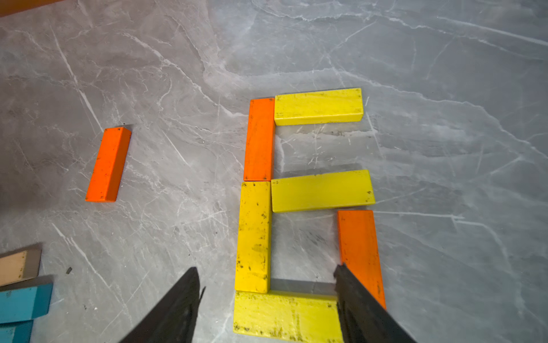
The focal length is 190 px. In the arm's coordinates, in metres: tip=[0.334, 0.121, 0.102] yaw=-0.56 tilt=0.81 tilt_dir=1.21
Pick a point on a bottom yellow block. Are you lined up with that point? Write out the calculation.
Bottom yellow block: pixel (295, 317)
Spot straight below the gripper: (289, 259)
Offset right in the image: about 0.006 m
Offset up in the image: about -0.038 m
Image right, in the arm's axes = (cos(yaw), sin(yaw)) = (cos(-0.56), sin(-0.56)) = (0.847, -0.531)
Image up, in the arm's axes = (-sin(yaw), cos(yaw)) = (0.531, 0.847)
Move = offset right * image right + offset up * image up = 0.006 * (0.847, -0.531) + (-0.038) * (0.531, 0.847) = (-0.015, -0.035) m
New position = tip + move = (0.334, 0.121) + (-0.015, -0.035) = (0.319, 0.086) m
Distance to move = sqrt((-0.015)^2 + (-0.035)^2) = 0.038 m
Lined up (within 0.02 m)? 0.038 >= 0.02, so no
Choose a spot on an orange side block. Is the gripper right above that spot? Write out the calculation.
Orange side block: pixel (103, 187)
Spot straight below the gripper: (289, 259)
Offset right in the image: about -0.215 m
Offset up in the image: about 0.068 m
Image right, in the arm's axes = (cos(yaw), sin(yaw)) = (cos(-0.56), sin(-0.56)) = (0.847, -0.531)
Image up, in the arm's axes = (-sin(yaw), cos(yaw)) = (0.531, 0.847)
Move = offset right * image right + offset up * image up = -0.215 * (0.847, -0.531) + 0.068 * (0.531, 0.847) = (-0.146, 0.172) m
New position = tip + move = (0.334, 0.121) + (-0.146, 0.172) = (0.188, 0.293) m
Distance to move = sqrt((-0.146)^2 + 0.172^2) = 0.226 m
Lined up (within 0.02 m)? 0.226 >= 0.02, so no
